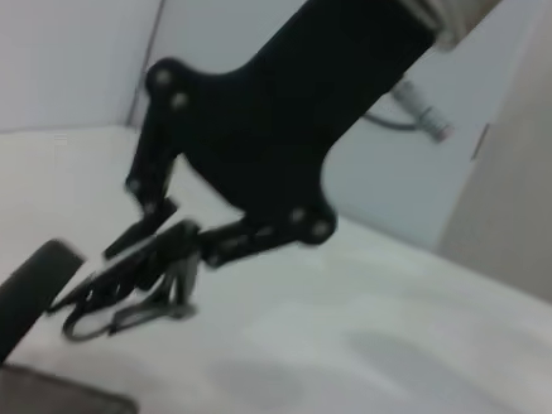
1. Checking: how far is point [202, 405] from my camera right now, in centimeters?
About 38.3 cm.
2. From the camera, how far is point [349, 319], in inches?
Roughly 22.7 in from the viewpoint.
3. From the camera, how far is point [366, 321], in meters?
0.587 m or so.
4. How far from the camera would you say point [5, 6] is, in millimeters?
Close to 646 mm.
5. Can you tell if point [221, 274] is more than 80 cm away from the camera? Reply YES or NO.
NO
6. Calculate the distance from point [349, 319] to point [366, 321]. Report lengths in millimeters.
Roughly 18 mm.
